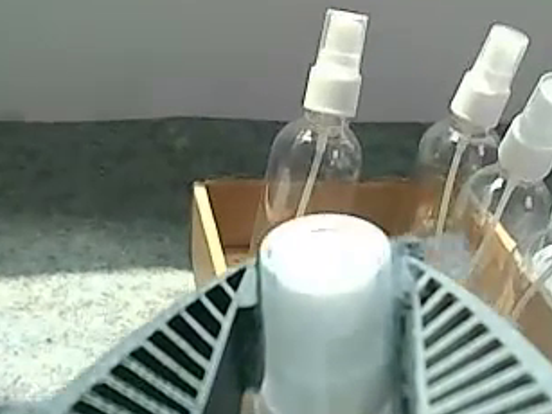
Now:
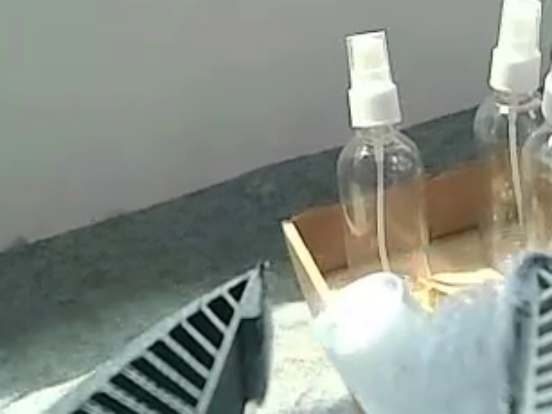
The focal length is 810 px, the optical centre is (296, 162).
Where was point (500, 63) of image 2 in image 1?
[467, 89]
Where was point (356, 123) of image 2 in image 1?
[308, 104]
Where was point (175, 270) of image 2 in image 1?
[61, 200]
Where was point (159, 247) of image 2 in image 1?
[50, 169]
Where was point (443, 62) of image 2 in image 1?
[393, 70]
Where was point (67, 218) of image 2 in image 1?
out of view
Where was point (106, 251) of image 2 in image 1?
out of view
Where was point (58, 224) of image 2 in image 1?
out of view
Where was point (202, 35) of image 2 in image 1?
out of view
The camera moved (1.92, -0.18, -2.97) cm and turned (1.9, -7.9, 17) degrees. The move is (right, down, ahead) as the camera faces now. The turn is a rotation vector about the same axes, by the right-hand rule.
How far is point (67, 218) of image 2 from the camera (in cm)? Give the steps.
Match in image 1: out of view, so can't triangulate
Depth: about 53.3 cm
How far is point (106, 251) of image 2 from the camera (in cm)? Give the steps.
Match in image 1: out of view, so can't triangulate
Depth: about 50.8 cm
